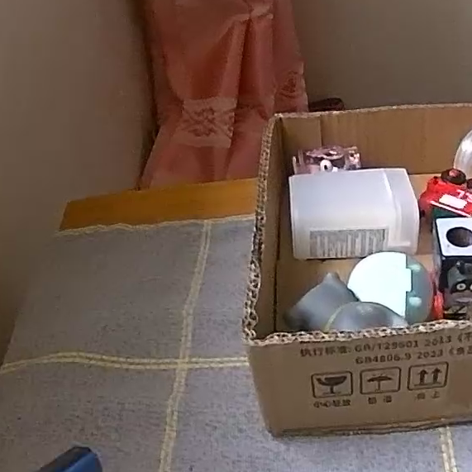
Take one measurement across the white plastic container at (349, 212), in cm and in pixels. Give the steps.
Actual size ≈ 8.2 cm
Edges: (289, 218), (417, 209)
Apparent size = sqrt((417 - 289)^2 + (218 - 209)^2) = 128 px
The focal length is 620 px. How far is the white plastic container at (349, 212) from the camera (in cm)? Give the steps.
Distance = focal length * actual size / apparent size = 620 * 8.2 / 128 = 39.7 cm
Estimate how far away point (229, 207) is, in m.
0.50
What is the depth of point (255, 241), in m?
0.34
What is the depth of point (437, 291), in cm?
36.0
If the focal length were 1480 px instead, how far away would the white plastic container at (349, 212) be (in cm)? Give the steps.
Distance = focal length * actual size / apparent size = 1480 * 8.2 / 128 = 94.8 cm
